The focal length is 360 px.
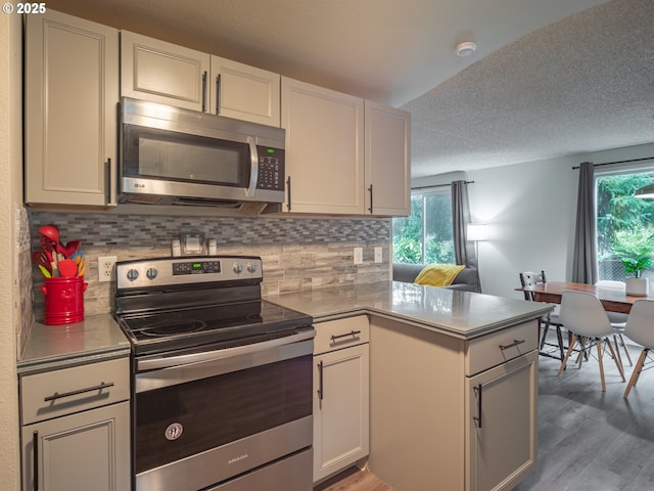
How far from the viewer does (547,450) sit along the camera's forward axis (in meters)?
2.11

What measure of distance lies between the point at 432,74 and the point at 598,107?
1.86 metres

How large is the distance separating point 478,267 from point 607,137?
8.64 feet

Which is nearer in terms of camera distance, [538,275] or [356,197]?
[356,197]

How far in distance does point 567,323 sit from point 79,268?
3.51 m

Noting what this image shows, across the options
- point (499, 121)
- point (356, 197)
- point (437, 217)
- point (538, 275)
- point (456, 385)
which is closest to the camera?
point (456, 385)

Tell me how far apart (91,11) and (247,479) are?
1984 mm

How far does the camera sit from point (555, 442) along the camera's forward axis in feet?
7.18

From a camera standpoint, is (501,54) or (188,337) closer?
(188,337)

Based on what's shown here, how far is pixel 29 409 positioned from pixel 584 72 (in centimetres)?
323

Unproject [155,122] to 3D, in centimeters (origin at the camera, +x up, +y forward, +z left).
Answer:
(48, 140, 67)

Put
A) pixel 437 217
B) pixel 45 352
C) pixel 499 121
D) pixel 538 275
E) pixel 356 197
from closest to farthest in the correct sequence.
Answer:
pixel 45 352 < pixel 356 197 < pixel 499 121 < pixel 538 275 < pixel 437 217

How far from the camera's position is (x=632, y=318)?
2.66 metres

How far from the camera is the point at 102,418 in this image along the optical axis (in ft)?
3.72

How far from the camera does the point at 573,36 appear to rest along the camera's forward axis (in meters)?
1.89

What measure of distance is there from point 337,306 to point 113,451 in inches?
40.6

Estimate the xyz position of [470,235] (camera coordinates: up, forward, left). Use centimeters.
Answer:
(15, 564, -227)

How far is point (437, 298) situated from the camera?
6.44ft

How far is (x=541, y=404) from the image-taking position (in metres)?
2.67

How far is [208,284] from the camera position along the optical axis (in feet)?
5.58

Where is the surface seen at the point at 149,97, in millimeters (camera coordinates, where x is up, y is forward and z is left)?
(599, 1445, 719)

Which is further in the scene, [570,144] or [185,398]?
[570,144]

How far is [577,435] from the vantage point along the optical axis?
7.43 feet
